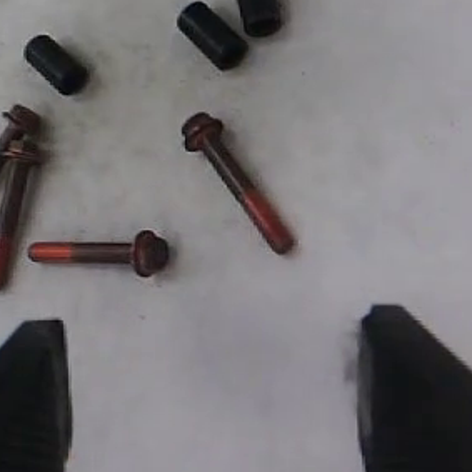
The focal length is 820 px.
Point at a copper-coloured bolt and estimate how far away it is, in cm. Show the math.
Position in the image: (200, 130)
Opposite edges: (189, 118), (294, 242)
Apparent span = √((294 − 189)² + (242 − 118)²) = 162 px
True span ≈ 7.1 cm
Depth = focal length × true span / apparent span = 820 × 7.1 / 162 = 35.9 cm
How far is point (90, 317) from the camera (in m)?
0.369
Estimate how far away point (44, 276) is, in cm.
38.8
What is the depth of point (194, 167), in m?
0.371
